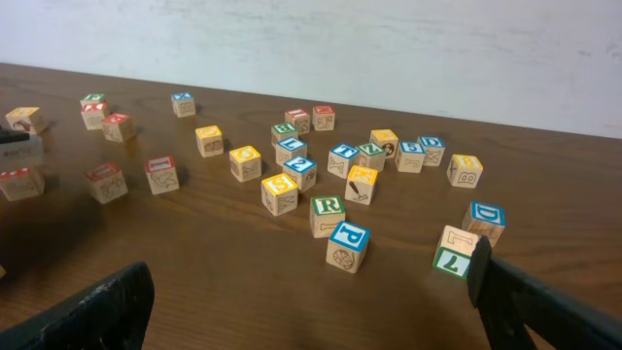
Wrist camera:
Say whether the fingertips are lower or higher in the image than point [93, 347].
Higher
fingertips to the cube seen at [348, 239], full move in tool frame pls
Right by 3.5 cm; down by 9.7 cm; forward by 15.7 cm
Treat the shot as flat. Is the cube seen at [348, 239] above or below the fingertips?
Above
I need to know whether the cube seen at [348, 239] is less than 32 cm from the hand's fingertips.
Yes
